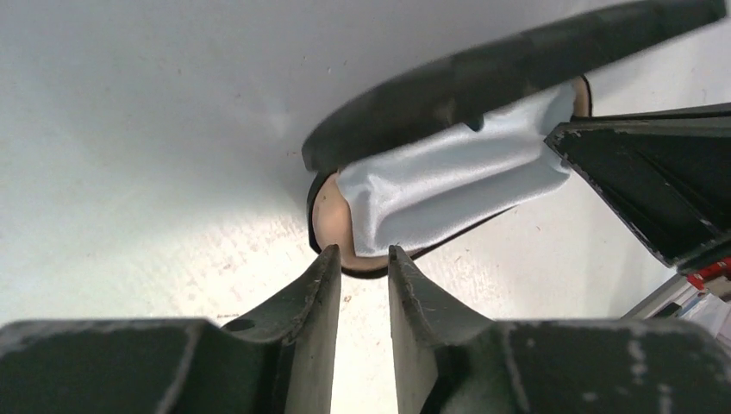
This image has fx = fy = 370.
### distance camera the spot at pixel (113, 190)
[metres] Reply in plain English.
The spot at pixel (113, 190) sits about 0.125 m away.

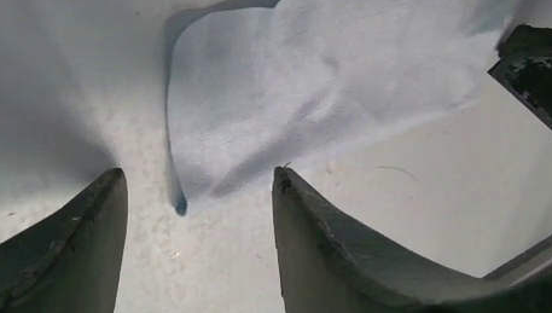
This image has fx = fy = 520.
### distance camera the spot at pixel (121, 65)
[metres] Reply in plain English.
The spot at pixel (121, 65) sits about 0.127 m away.

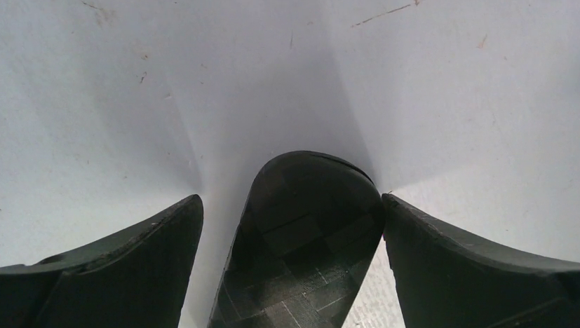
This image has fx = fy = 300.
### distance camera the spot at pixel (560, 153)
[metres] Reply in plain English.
The spot at pixel (560, 153) sits about 0.147 m away.

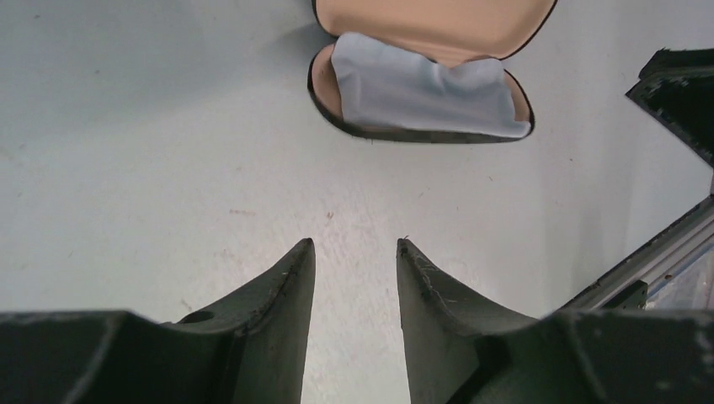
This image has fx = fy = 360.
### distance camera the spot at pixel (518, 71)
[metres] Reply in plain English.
The spot at pixel (518, 71) sits about 0.279 m away.

